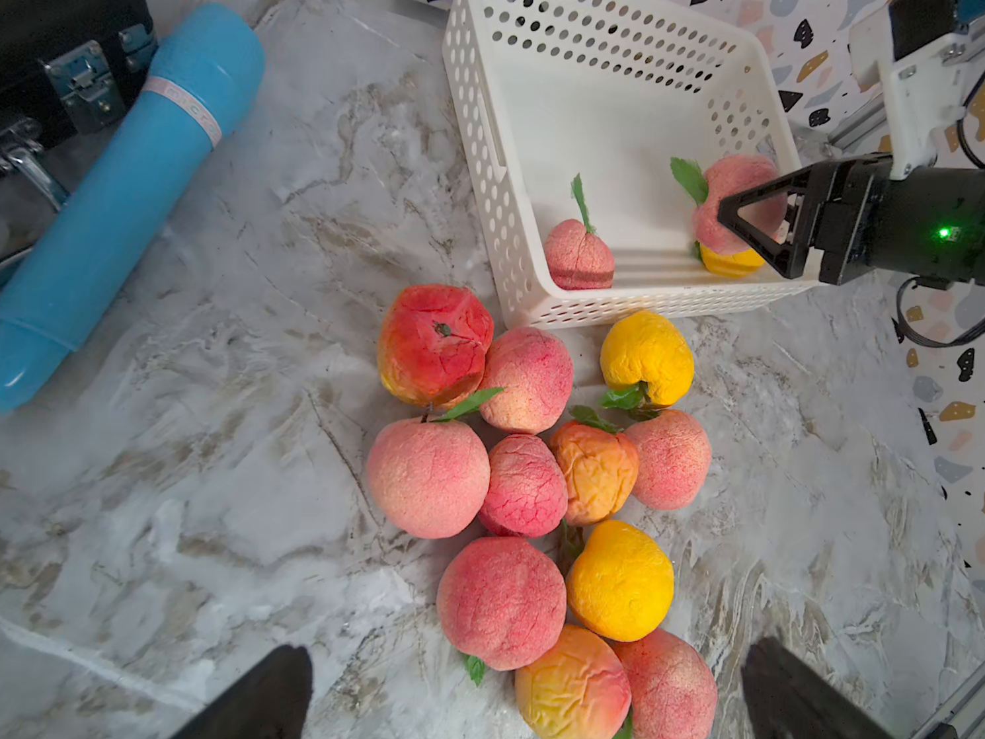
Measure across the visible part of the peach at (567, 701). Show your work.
Physical size ≈ 6.1 cm
Opposite edges: (534, 732), (616, 656)
Apparent size = √((616 - 534)² + (732 - 656)²) = 112 px
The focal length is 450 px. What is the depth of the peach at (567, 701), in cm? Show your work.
Distance from the camera = focal length · physical size / apparent size = 450 · 6.1 / 112 = 24.5 cm
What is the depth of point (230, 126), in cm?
26.2
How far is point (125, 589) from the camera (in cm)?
21.9
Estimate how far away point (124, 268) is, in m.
0.228
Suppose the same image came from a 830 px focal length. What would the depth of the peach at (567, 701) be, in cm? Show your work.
Distance from the camera = focal length · physical size / apparent size = 830 · 6.1 / 112 = 45.2 cm
